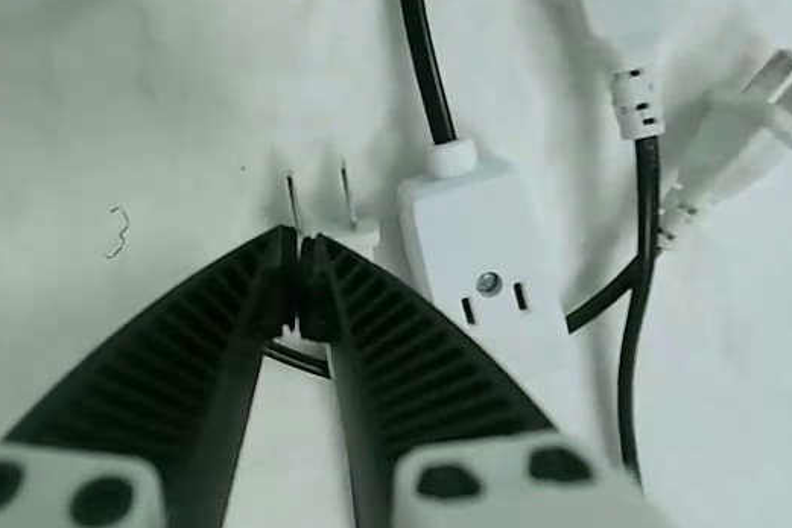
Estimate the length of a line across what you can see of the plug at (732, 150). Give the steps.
Physical size: about 2.0 cm
Edge pixels: (706, 115), (754, 180)
Apparent size = sqrt((754 - 706)^2 + (180 - 115)^2) = 81 px
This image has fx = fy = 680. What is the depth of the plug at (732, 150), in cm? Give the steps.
Distance from the camera = focal length * physical size / apparent size = 680 * 2.0 / 81 = 16.8 cm
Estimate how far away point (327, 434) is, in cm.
18.2
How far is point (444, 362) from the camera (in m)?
0.096
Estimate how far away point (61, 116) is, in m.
0.162
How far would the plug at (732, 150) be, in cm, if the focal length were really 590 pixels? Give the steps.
Distance from the camera = focal length * physical size / apparent size = 590 * 2.0 / 81 = 14.6 cm
